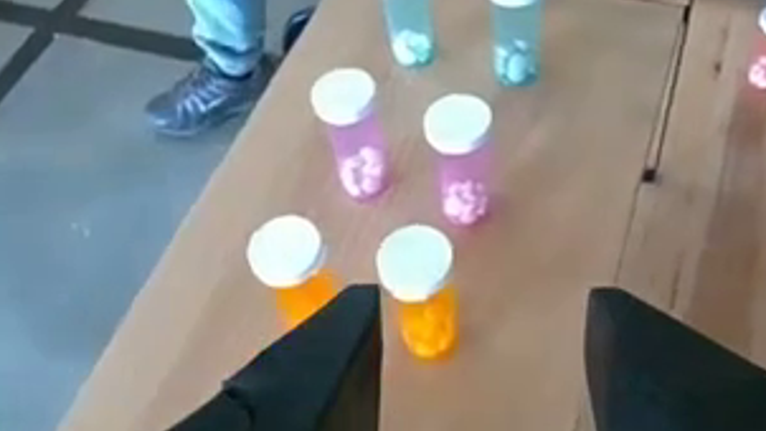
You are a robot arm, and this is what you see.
Question: Going sideways from the right border of the picture to the pale pink bottle at 460,115, would the path cross the orange bottle at 285,242's horizontal position?
Answer: no

Question: To bring the pale pink bottle at 460,115 into the middle of the view after focusing on the orange bottle at 285,242, should I tell the operator to pan right or left?
Answer: right

